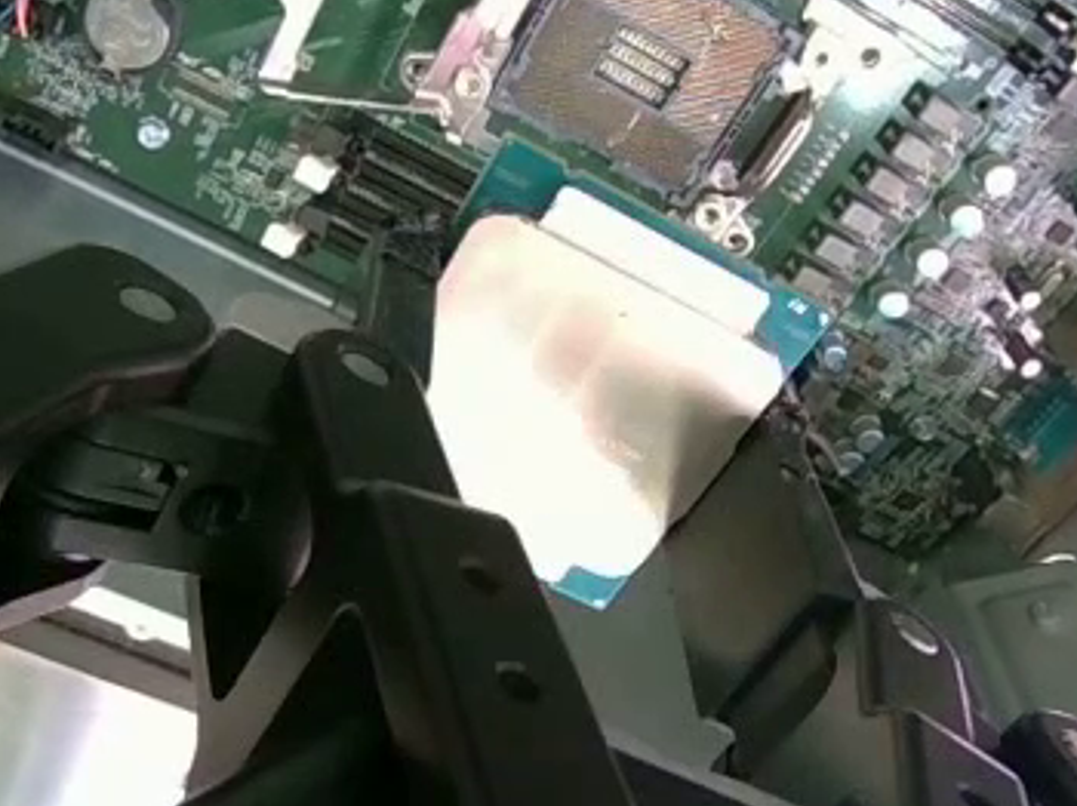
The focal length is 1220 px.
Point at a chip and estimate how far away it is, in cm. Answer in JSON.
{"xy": [638, 63], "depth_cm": 29.3}
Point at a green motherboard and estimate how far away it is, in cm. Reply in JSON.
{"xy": [924, 10], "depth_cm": 28.5}
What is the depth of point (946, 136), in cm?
30.2
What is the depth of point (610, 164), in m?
0.308
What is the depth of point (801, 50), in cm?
29.0
